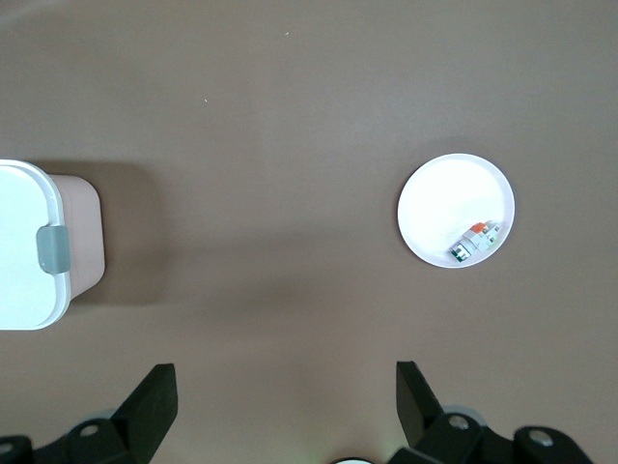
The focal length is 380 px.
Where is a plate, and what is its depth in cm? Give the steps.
Position in the image: (458, 190)
Opposite edges: (398, 211), (514, 211)
Span in the image = 514 - 398 = 116 px
Real span ≈ 18.4 cm
Distance = focal length × real span / span in the image = 380 × 18.4 / 116 = 60.3 cm
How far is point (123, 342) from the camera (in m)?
0.690
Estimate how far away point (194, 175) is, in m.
0.630
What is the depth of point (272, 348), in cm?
67.3
